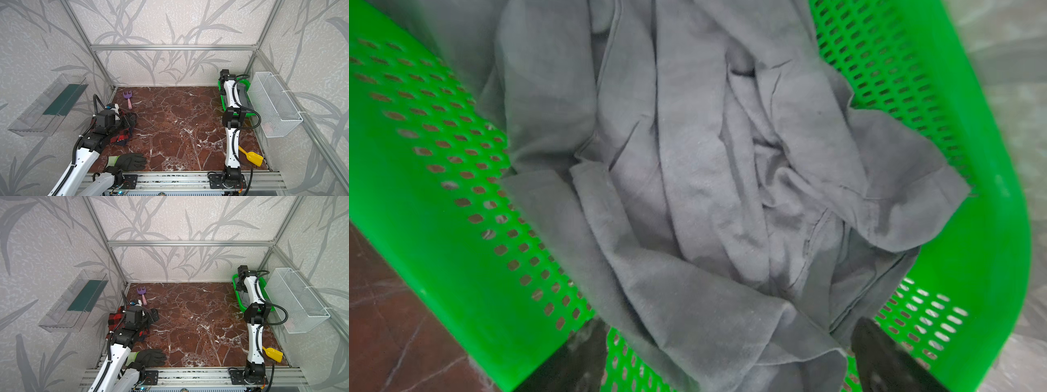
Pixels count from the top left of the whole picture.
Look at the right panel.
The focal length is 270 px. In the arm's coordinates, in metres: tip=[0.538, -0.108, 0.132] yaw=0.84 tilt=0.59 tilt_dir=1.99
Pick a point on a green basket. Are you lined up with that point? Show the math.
Green basket: pixel (997, 224)
Where the gripper would land: (688, 266)
Error right in the image ≈ 0.200 m
Error up in the image ≈ 0.023 m
Image right, in the arm's axes = (cos(yaw), sin(yaw)) = (cos(0.84), sin(0.84)) = (0.667, 0.745)
Image up, in the arm's axes = (-sin(yaw), cos(yaw)) = (-0.745, 0.667)
Move = error right * image right + error up * image up = 0.200 * (0.667, 0.745) + 0.023 * (-0.745, 0.667) = (0.116, 0.164) m
Goal = tip + move = (0.538, -0.108) + (0.116, 0.164) = (0.654, 0.056) m
Length of the move = sqrt(0.116^2 + 0.164^2) = 0.201 m
Lined up (within 0.02 m)? 0.201 >= 0.02, so no
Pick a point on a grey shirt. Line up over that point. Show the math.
Grey shirt: pixel (705, 181)
Where the gripper would land: (688, 266)
Error right in the image ≈ 0.012 m
Error up in the image ≈ 0.051 m
Image right, in the arm's axes = (cos(yaw), sin(yaw)) = (cos(0.84), sin(0.84)) = (0.667, 0.745)
Image up, in the arm's axes = (-sin(yaw), cos(yaw)) = (-0.745, 0.667)
Move = error right * image right + error up * image up = 0.012 * (0.667, 0.745) + 0.051 * (-0.745, 0.667) = (-0.030, 0.043) m
Goal = tip + move = (0.538, -0.108) + (-0.030, 0.043) = (0.508, -0.065) m
Length of the move = sqrt((-0.030)^2 + 0.043^2) = 0.052 m
Lined up already (within 0.02 m)? 0.052 >= 0.02, so no
